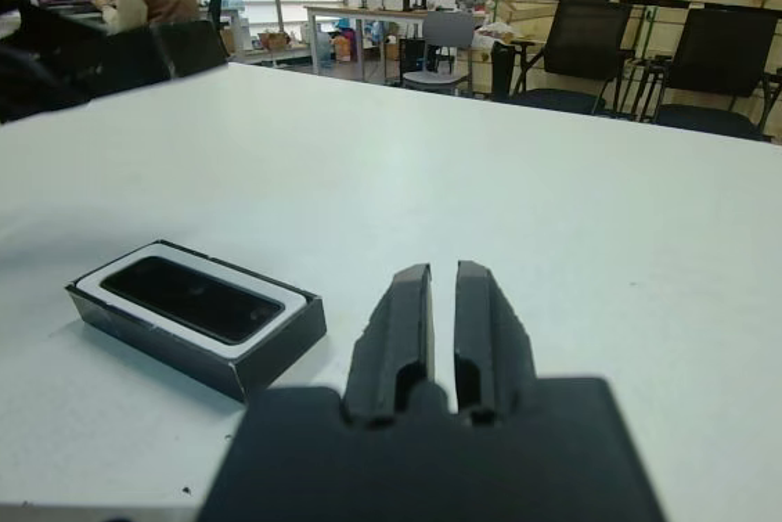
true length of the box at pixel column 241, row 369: 10.9 centimeters.
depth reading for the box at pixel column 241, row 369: 15.6 centimeters.
